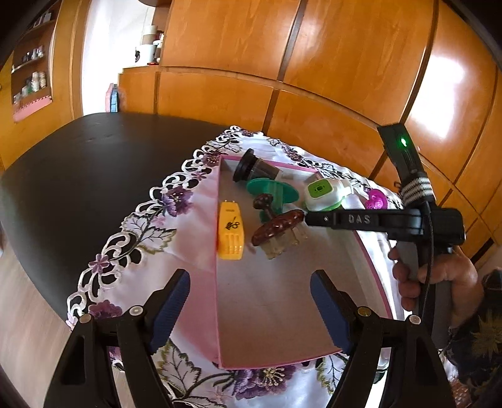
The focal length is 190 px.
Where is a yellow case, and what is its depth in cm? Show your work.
Location: (231, 228)
Edges: (218, 230), (243, 231)
Apparent size = sqrt((243 - 218)^2 + (231 - 230)^2) = 25 px
Actual size: about 2.6 cm
Depth = focal length * actual size / apparent size = 190 * 2.6 / 25 = 19.8 cm
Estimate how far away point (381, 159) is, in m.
0.494
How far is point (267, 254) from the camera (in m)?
0.206
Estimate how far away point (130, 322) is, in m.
0.061
